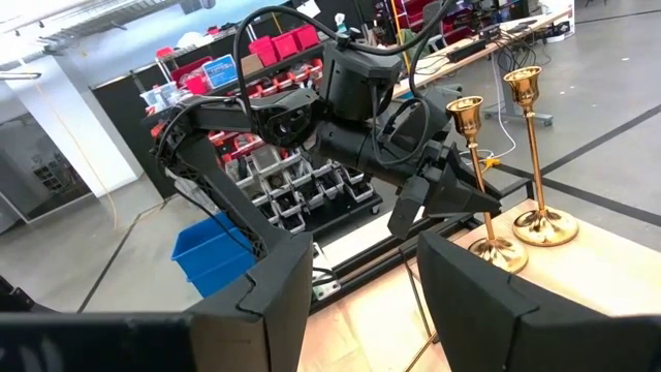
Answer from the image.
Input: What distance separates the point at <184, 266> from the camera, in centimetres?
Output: Roughly 213.5 cm from the viewpoint.
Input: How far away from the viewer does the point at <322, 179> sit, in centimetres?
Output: 240.2 cm, roughly.
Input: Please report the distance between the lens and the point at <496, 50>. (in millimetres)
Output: It's 2429 mm away.
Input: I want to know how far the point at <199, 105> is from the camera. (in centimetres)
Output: Around 46.9 cm.
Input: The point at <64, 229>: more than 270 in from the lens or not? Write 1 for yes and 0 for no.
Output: 0
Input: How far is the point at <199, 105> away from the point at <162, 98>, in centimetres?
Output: It comes to 245.8 cm.
